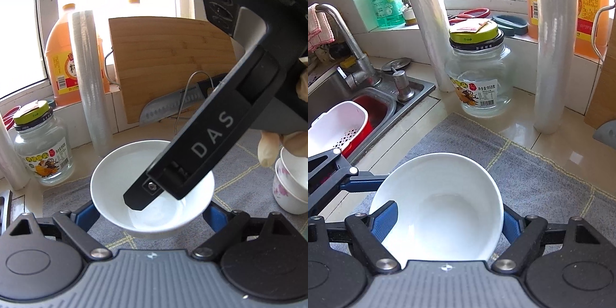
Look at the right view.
What depth would a depth sensor at the camera report for the surface at (515, 19)? Answer in a sentence.

The surface at (515, 19) sits about 32.9 centimetres away.

Would you say the bowl @ (442, 203) or the white strainer @ (334, 127) is farther from the camera? Answer in a sentence.

The white strainer is further away.

So how far away from us is the surface at (340, 27) in this picture? Tell me briefly.

Roughly 34.4 centimetres from the viewpoint.

